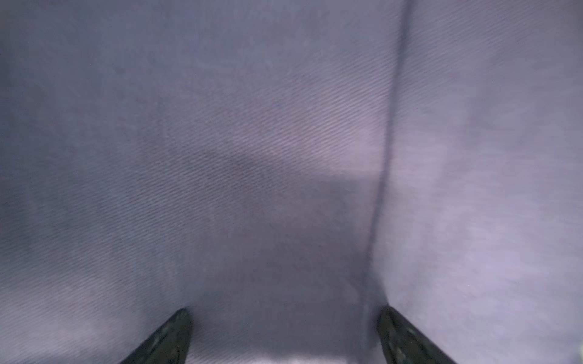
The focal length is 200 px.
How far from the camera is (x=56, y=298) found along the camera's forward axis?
8.6cm

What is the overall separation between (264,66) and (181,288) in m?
0.093

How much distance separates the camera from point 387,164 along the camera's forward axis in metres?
0.085

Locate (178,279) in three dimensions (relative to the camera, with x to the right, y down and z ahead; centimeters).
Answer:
(-4.6, 3.3, 8.8)

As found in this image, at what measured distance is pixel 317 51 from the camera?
7.9 cm

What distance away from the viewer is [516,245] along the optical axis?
3.56 inches

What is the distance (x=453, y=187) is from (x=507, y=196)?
0.077 ft

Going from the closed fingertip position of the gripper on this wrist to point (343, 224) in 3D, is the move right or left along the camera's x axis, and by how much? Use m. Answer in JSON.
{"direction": "right", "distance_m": 0.027}

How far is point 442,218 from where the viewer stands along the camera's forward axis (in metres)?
0.089

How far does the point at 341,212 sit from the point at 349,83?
0.049 metres

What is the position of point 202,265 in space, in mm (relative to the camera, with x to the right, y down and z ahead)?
(-35, 27, 88)

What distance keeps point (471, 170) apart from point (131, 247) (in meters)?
0.146

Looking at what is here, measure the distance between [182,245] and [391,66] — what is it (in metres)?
0.108

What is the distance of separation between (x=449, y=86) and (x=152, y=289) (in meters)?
0.145

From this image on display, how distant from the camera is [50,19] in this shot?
0.247 ft

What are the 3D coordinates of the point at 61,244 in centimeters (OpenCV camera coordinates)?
(-9.2, 1.8, 8.4)

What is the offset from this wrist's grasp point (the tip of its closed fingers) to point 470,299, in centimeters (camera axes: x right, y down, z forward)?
(8.7, -0.7, 0.0)

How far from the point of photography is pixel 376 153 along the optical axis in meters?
0.085

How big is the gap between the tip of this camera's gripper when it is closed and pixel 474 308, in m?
0.090

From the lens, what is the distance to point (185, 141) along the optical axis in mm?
83

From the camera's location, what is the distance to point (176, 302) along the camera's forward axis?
0.090 meters
